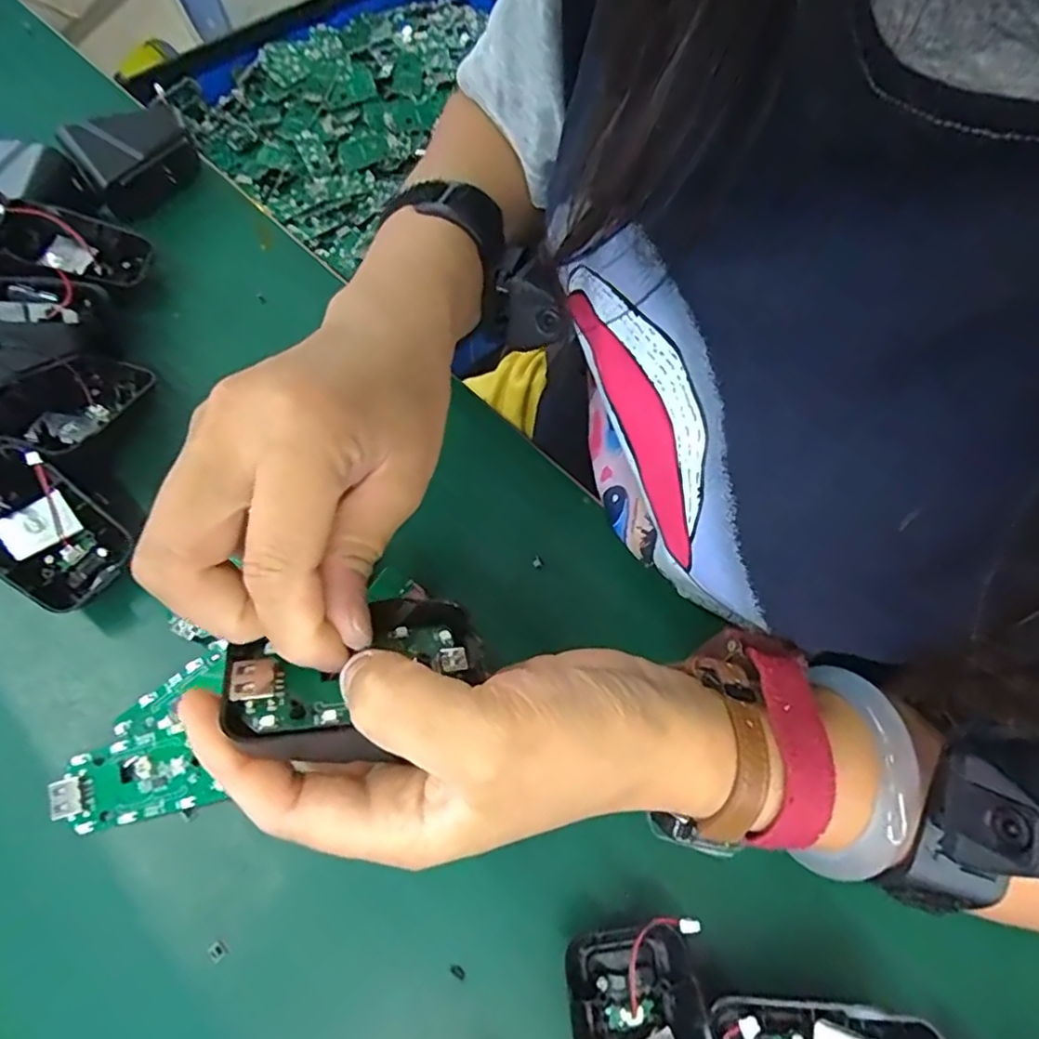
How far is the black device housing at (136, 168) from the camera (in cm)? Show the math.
Edge pixels: (83, 121), (152, 213)
Actual span: about 6.7 cm
Apparent span = sqrt((152 - 83)^2 + (213 - 121)^2) = 115 px
Focal length: about 620 px
Distance from the camera = focal length * actual span / apparent span = 620 * 6.7 / 115 = 36.1 cm
